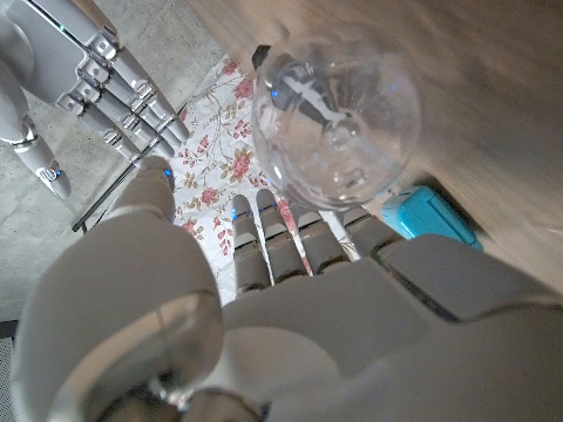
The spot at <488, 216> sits 14.7 cm from the camera.
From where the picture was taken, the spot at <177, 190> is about 77.9 cm away.
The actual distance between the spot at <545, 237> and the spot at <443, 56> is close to 8.2 cm.
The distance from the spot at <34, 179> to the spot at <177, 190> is 44.4 cm.
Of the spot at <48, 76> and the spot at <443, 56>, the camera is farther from the spot at <48, 76>.
